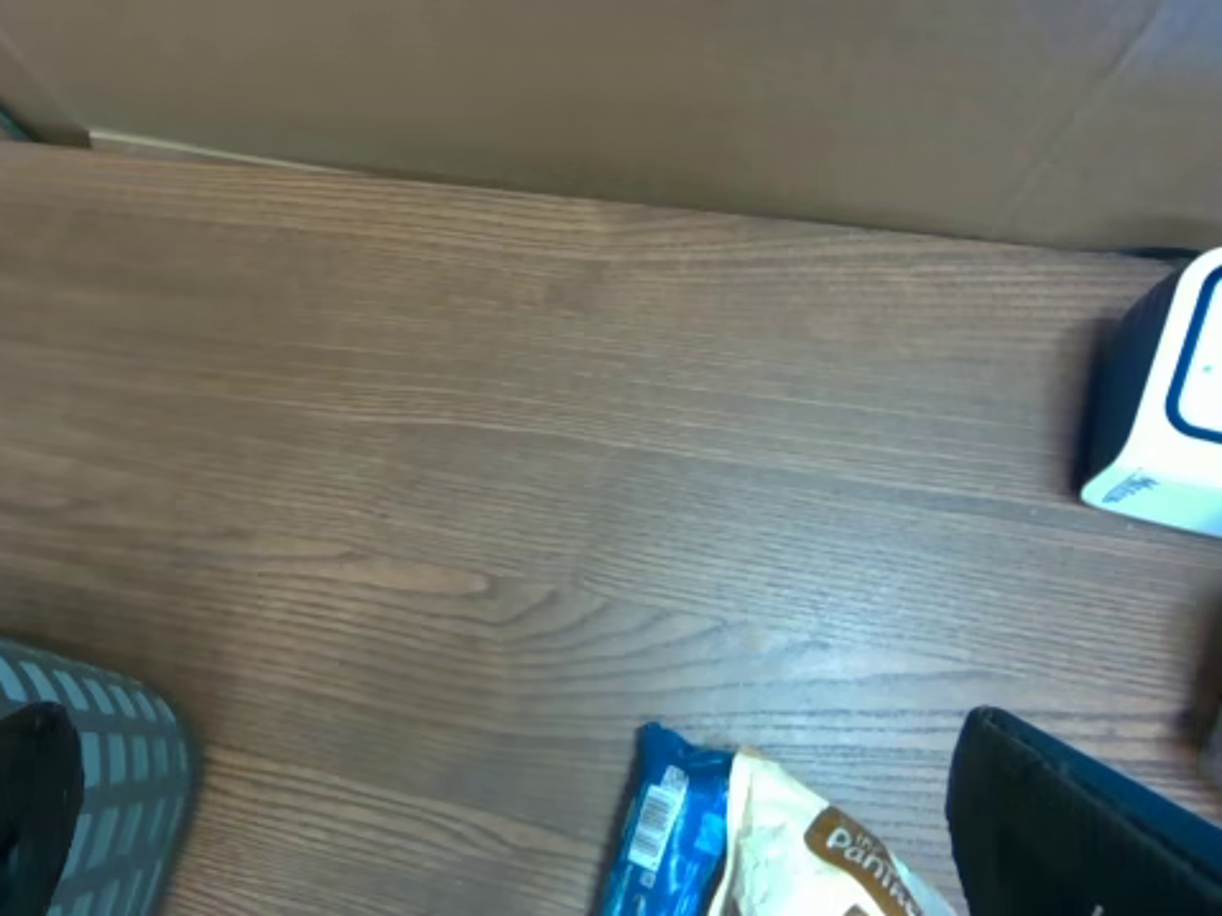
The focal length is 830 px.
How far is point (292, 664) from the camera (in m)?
0.477
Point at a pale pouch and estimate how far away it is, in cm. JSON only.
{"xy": [812, 866], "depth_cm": 38.5}
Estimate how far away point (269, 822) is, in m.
0.452
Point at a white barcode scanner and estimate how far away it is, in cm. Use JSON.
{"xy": [1202, 422], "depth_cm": 38.9}
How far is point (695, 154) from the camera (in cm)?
50.4
